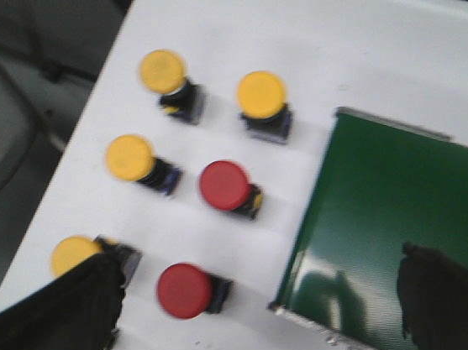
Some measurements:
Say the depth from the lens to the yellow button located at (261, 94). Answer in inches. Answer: 12.0 in
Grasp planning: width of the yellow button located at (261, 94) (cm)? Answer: 3.6 cm
